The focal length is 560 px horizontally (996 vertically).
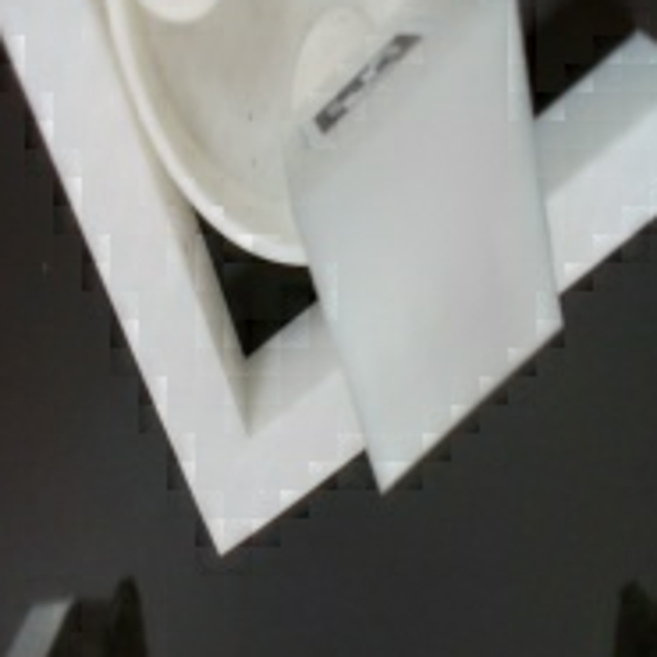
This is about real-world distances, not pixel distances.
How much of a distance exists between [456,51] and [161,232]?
9.8 cm

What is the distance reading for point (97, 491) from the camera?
0.671 ft

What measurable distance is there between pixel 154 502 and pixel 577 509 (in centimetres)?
17.9

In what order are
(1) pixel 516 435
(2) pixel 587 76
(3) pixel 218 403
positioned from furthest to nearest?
1. (1) pixel 516 435
2. (2) pixel 587 76
3. (3) pixel 218 403

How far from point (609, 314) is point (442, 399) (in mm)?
158

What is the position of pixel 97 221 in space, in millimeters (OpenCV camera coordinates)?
(-61, -16, 152)

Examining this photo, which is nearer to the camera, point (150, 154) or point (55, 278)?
point (150, 154)

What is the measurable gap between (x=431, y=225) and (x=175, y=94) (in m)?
0.104

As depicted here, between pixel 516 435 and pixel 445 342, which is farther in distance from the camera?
pixel 516 435

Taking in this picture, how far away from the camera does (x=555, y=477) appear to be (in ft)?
0.789

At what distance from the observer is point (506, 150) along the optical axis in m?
0.086

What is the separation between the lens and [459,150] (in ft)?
0.279

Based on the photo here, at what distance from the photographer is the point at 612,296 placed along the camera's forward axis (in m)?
0.221

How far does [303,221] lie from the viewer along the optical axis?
84 millimetres

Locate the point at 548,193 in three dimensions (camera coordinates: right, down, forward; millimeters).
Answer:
(67, -23, 171)

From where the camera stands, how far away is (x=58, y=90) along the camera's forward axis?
0.141m

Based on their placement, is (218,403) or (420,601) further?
(420,601)

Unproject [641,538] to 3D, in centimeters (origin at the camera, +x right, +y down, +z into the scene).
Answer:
(14.6, 5.5, 25.9)

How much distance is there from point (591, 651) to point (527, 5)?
0.186 meters

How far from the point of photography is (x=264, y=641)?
0.773 feet

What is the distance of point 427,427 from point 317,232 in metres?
0.029

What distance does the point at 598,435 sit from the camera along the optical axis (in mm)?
238

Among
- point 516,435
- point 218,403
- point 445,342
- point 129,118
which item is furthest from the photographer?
point 516,435
